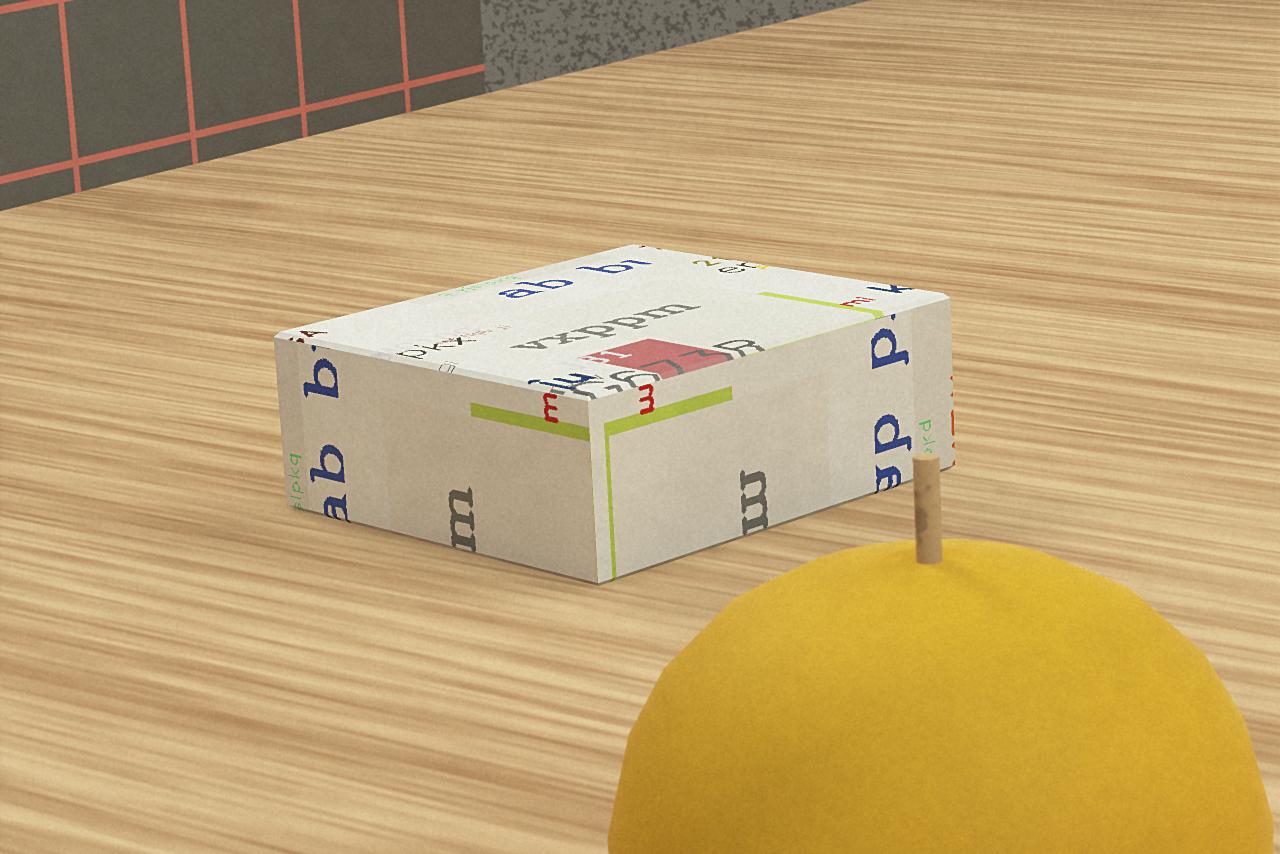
Prompt: Point (737, 651) to the box near (614, 408), how far, in centimeters?
Response: It comes to 20.0 cm.

Prompt: Depth comparison between point (118, 131) and the box near (614, 408): which is farther?
Response: Looks like point (118, 131).

Prompt: Tell me: point (737, 651) or point (1105, 57), which is nearer the camera?
Response: It looks like point (737, 651) is nearer.

